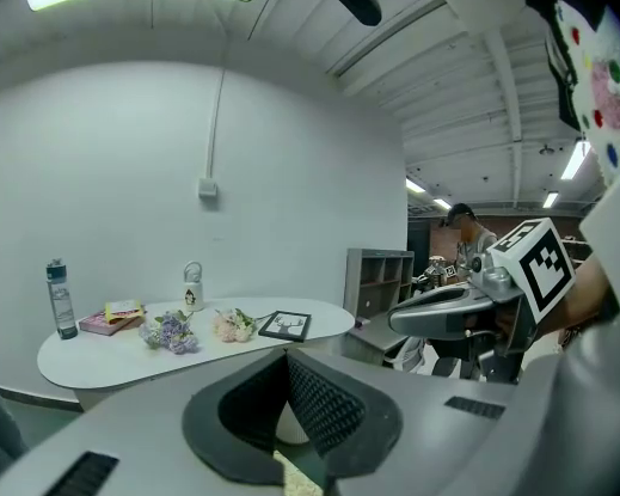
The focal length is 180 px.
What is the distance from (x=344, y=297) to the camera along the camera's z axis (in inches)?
53.64

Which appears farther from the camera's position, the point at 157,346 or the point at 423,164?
the point at 423,164

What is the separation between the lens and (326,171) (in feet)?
4.043

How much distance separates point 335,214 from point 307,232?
27.0cm

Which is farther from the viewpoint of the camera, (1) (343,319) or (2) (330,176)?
(2) (330,176)

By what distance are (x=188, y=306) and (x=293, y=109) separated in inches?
52.91

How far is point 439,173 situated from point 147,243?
441.3 cm

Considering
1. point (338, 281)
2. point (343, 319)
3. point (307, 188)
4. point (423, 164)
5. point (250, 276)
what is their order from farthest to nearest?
1. point (423, 164)
2. point (338, 281)
3. point (307, 188)
4. point (250, 276)
5. point (343, 319)

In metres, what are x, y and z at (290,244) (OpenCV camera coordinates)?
(-0.115, -0.022, 1.085)

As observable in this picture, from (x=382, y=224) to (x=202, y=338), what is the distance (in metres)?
1.591

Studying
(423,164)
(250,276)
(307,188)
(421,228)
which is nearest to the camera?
(250,276)

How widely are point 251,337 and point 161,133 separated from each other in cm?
104.9

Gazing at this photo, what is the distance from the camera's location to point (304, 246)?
113.7 centimetres

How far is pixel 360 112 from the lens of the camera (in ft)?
4.800

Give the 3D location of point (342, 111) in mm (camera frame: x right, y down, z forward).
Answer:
(294, -1140, 1333)

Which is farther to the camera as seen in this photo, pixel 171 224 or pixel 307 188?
pixel 307 188

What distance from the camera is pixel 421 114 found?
1.749 m

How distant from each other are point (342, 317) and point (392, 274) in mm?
1089

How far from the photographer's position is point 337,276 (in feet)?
4.279

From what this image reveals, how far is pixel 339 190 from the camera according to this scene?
1.300 meters

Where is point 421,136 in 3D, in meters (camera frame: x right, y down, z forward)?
(1.589, -1.567, 2.186)

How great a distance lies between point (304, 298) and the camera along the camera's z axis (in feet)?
3.759

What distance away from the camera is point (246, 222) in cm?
93.0
